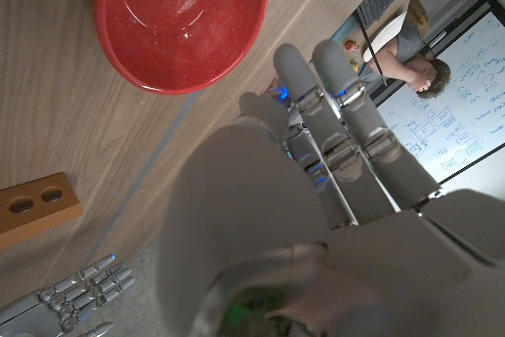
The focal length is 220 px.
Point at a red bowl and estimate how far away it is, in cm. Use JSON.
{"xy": [178, 30], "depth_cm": 25.0}
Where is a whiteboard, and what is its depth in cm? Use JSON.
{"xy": [501, 97], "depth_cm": 152.7}
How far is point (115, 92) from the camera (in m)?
0.267
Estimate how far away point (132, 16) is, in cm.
20.9
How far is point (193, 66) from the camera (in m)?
0.269
